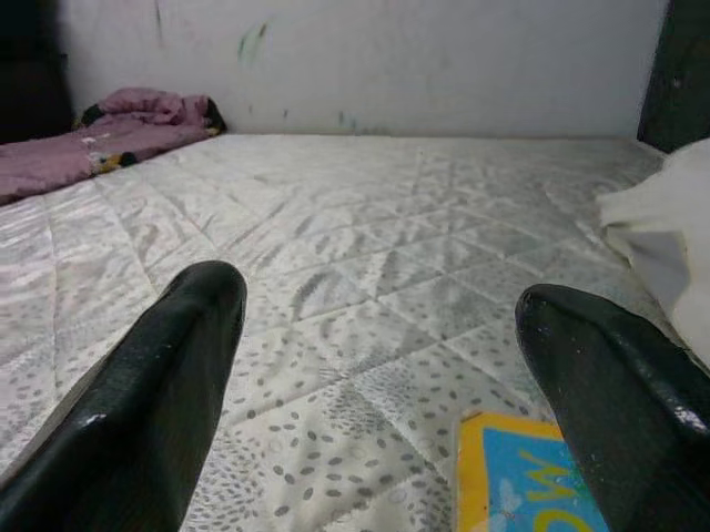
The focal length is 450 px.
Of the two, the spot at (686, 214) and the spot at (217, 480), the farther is the spot at (686, 214).
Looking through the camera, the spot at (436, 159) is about 110.0 cm away.
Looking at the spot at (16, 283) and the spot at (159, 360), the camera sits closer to the spot at (159, 360).
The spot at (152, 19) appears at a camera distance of 143.9 cm.
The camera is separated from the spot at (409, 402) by 34.3 cm.
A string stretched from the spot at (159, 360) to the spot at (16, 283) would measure 60.8 cm.
